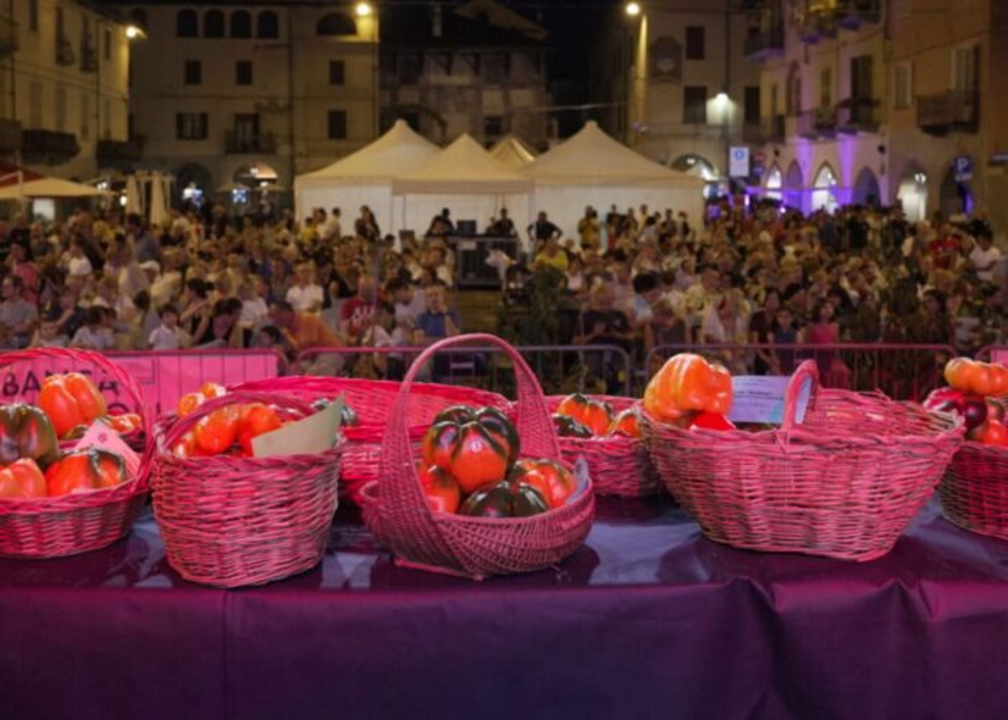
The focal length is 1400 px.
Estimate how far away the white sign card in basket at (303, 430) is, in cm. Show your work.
Opposite edges: (252, 455), (343, 411)
True span ≈ 24.1 cm
Span in pixels = √((343 − 252)² + (455 − 411)²) = 101 px
Depth = focal length × true span ÷ span in pixels = 1400 × 24.1 ÷ 101 = 334.1 cm
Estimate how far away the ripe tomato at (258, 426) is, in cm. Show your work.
Opposite edges: (237, 445), (276, 407)
True span ≈ 13.4 cm
Span in pixels = √((276 − 237)² + (445 − 407)²) = 54 px
Depth = focal length × true span ÷ span in pixels = 1400 × 13.4 ÷ 54 = 347.4 cm
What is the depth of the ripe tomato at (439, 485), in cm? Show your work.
Opposite edges: (428, 464), (451, 514)
True span ≈ 13.3 cm
Span in pixels = √((451 − 428)² + (514 − 464)²) = 55 px
Depth = focal length × true span ÷ span in pixels = 1400 × 13.3 ÷ 55 = 338.5 cm
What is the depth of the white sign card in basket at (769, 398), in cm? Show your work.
Opposite edges: (732, 399), (809, 401)
True span ≈ 20.8 cm
Span in pixels = √((809 − 732)² + (401 − 399)²) = 77 px
Depth = focal length × true span ÷ span in pixels = 1400 × 20.8 ÷ 77 = 378.2 cm
